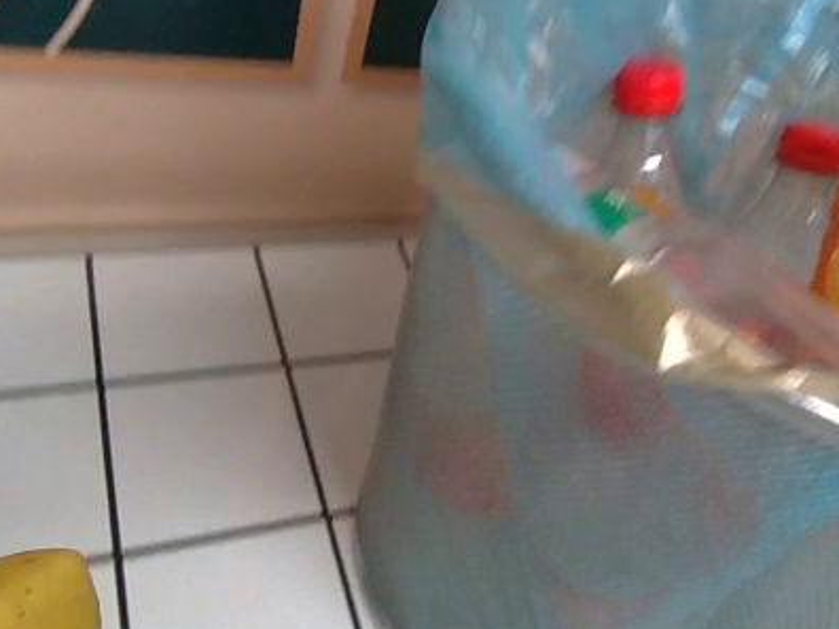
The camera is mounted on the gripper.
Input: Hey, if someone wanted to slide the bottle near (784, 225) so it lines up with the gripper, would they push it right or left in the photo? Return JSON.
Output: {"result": "left"}
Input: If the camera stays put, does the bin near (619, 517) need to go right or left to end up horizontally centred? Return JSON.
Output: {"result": "left"}
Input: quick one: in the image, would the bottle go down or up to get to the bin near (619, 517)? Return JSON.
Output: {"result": "down"}
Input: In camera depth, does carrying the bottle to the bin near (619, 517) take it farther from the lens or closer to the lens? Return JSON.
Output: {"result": "closer"}
